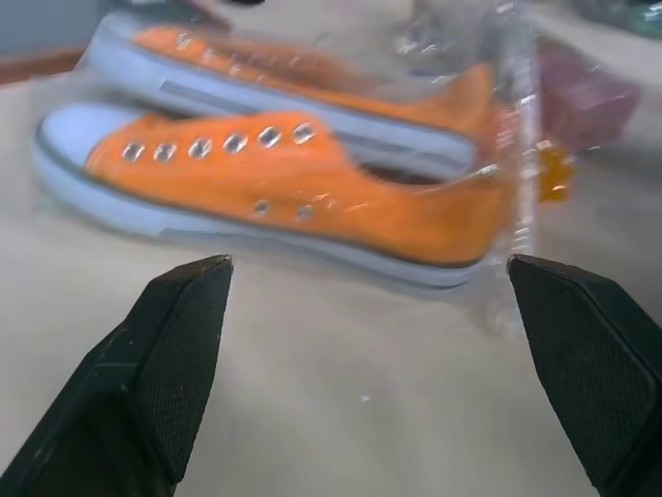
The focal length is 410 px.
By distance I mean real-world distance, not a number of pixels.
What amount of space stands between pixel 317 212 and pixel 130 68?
0.135m

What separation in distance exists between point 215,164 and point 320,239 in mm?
61

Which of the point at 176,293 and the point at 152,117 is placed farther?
the point at 152,117

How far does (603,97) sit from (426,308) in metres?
0.244

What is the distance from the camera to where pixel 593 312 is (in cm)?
6.8

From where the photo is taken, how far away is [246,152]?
7.59 inches

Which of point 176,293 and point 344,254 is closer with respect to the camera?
point 176,293

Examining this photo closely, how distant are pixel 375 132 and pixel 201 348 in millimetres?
162

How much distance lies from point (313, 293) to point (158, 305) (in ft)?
0.459

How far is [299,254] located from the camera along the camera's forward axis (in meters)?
0.223

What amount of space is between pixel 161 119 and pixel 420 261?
15.3 cm

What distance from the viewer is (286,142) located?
7.72 inches

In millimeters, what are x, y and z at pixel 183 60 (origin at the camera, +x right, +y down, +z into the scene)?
(-82, -104, 223)

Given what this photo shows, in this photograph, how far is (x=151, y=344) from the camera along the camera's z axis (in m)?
0.061

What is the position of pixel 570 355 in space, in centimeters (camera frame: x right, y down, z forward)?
(4.4, 2.0, 7.5)

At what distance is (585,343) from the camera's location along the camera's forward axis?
0.230 feet

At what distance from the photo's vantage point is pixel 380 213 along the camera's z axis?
0.194m

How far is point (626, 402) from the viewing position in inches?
2.38

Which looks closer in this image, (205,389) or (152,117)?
(205,389)

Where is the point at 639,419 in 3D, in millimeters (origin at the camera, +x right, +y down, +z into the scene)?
(44, 25, 58)

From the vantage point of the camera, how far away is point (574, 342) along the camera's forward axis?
73 millimetres
